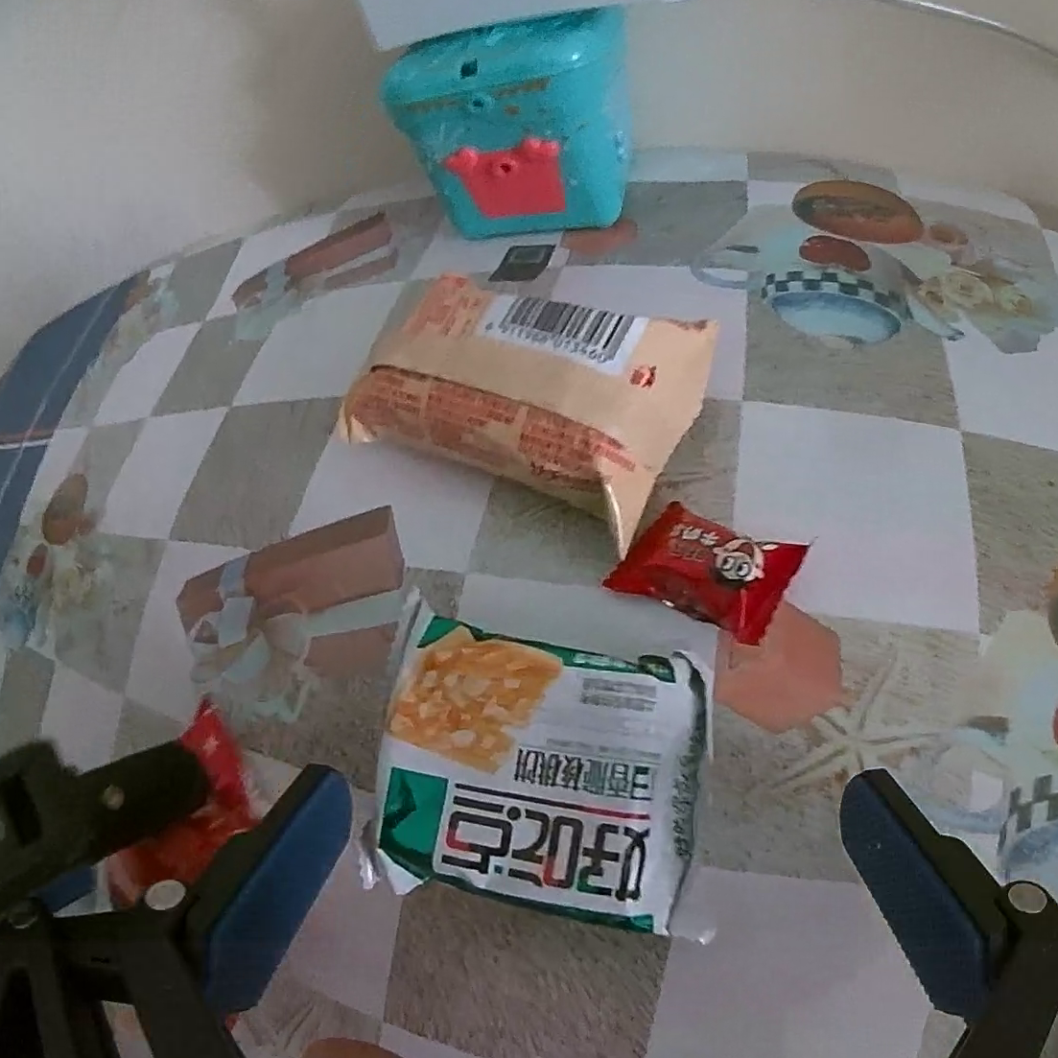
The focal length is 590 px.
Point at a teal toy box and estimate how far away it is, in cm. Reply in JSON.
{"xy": [518, 142], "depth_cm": 15.4}
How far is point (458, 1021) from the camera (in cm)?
11.5
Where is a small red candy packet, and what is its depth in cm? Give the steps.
Position in the image: (704, 568)
Opposite edges: (686, 614), (723, 525)
Apparent span = sqrt((723 - 686)^2 + (614 - 525)^2) = 96 px
True span ≈ 2.2 cm
Depth = focal length * true span / apparent span = 590 * 2.2 / 96 = 13.5 cm
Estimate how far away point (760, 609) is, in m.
0.119
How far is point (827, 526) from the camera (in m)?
0.140
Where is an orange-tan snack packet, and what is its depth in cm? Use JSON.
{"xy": [533, 399], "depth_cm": 12.7}
